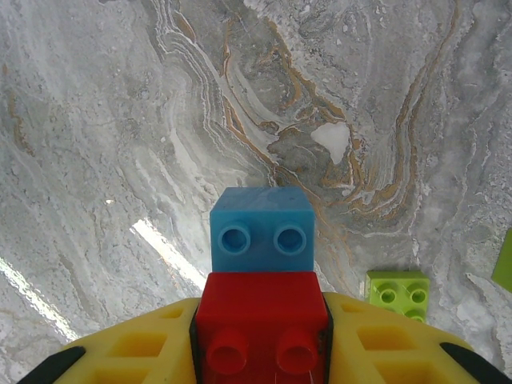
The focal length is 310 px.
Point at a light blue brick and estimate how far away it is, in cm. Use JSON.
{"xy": [262, 227], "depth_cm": 9.2}
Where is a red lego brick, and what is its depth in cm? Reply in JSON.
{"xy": [262, 322], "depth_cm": 7.5}
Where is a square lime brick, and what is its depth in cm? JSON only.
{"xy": [397, 291], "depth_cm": 16.8}
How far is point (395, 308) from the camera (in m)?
0.170
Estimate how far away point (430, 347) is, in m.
0.061
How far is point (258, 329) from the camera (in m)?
0.075
